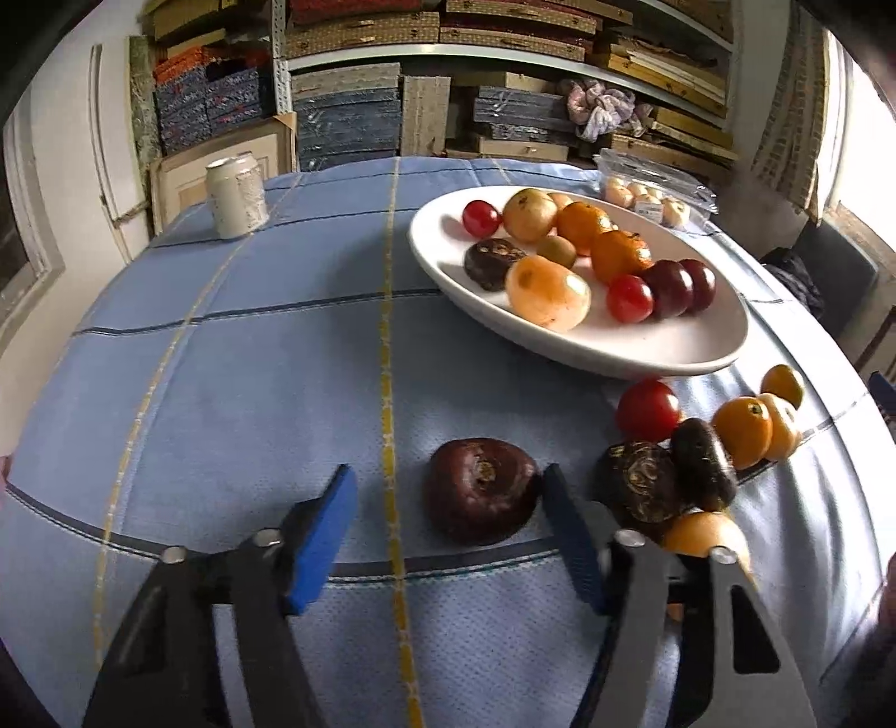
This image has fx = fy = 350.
Left/right direction to push the dark purple-brown fruit at pixel (480, 486) to the white plate at pixel (704, 342): right.
For the white plate at pixel (704, 342) to get to the tan round fruit at pixel (546, 294), it must be dragged across the image to the left.
Toward the tan round fruit at pixel (546, 294), the dark purple-brown fruit at pixel (480, 486) must move in the image in this vertical direction: up.
